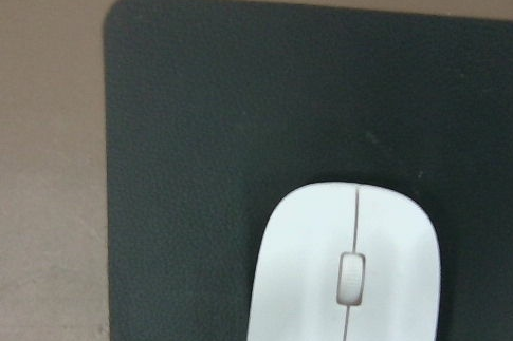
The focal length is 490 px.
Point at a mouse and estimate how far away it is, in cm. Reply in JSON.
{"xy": [343, 319], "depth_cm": 14.8}
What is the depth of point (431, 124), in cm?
16.0
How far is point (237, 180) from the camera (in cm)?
16.1
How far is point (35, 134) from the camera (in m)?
0.155
